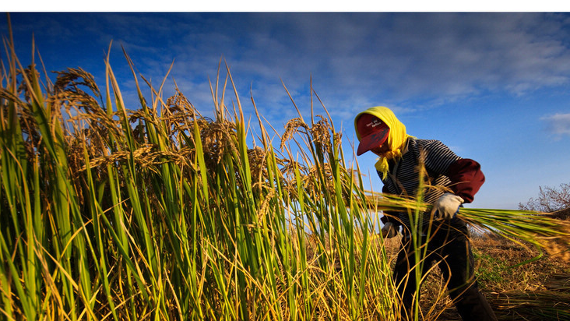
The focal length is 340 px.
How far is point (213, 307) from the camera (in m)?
1.194
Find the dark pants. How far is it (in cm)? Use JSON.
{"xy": [457, 285], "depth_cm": 137.8}
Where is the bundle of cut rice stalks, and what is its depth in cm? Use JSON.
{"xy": [507, 226], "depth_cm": 134.8}
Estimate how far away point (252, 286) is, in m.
1.173
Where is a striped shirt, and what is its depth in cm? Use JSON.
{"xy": [434, 174], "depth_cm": 140.4}
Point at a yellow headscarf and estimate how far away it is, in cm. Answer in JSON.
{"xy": [392, 136], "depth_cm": 141.4}
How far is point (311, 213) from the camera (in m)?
1.250
